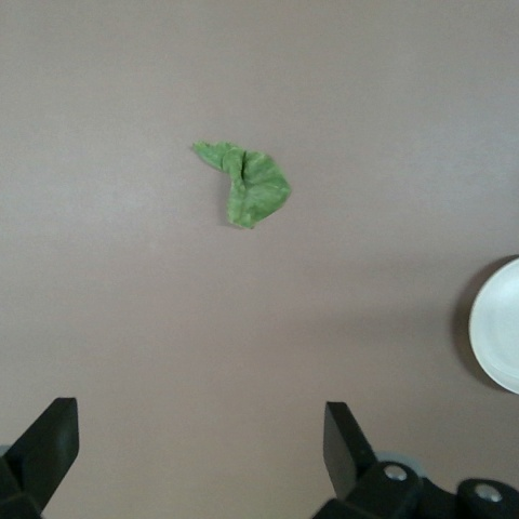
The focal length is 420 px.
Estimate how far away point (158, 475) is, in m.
0.630
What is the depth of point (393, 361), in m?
0.591
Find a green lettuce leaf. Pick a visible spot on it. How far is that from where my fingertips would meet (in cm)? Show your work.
Where the fingertips would meet: at (202, 422), depth ≈ 16.4 cm
Green lettuce leaf: at (260, 189), depth ≈ 56.5 cm
Forward = object depth − fingertip depth = 56.5 − 16.4 = 40.1 cm
Right of the fingertips ≈ 5.3 cm
Down from the fingertips ≈ -16.2 cm
Straight-line distance = √(forward² + right² + down²) = √(40.1² + 5.3² + (-16.2)²) = 43.6 cm
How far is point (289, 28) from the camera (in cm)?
55.1
